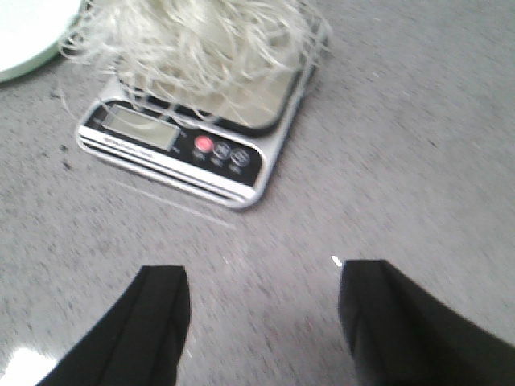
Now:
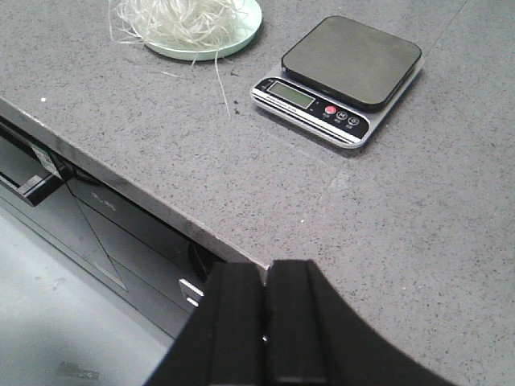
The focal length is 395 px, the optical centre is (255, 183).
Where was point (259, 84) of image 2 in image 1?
[89, 116]
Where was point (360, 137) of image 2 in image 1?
[255, 185]
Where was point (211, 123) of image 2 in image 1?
[26, 198]
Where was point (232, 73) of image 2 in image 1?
[52, 95]
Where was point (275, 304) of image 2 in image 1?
on the gripper
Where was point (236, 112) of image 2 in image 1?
[66, 167]
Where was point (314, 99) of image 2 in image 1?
[176, 128]
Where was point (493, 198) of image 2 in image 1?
[445, 234]
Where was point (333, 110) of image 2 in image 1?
[208, 143]
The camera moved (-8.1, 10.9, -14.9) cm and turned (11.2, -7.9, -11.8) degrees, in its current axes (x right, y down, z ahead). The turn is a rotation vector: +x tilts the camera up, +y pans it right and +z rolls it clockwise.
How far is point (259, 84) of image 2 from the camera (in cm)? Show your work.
Same point in image 1: (89, 116)
Lens distortion: small
Without the rotation = (89, 116) rotated by (-11.2, 7.9, 11.8) degrees = (161, 170)
Parallax in x = 161 - 259 = -98 px
Pixels from centre = 161 - 255 = -94 px
Depth = (focal length · move right - pixels from centre · move ahead) / parallax = (395 · (-8.1) - (-94) · (-14.9)) / (-98) = (-3199.5 - 1400.6) / (-98) = -4600.1 / (-98) = 46.9 cm
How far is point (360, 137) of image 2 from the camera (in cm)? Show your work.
Same point in image 1: (255, 185)
Lens distortion: small
Without the rotation = (255, 185) rotated by (-11.2, 7.9, 11.8) degrees = (302, 269)
Parallax in y = 269 - 137 = 132 px
Pixels from centre = 269 - 183 = 86 px
Depth = (focal length · move down - pixels from centre · move ahead) / parallax = (395 · 10.9 - 86 · (-14.9)) / 132 = (4305.5 - (-1281.4)) / 132 = 5586.9 / 132 = 42.3 cm
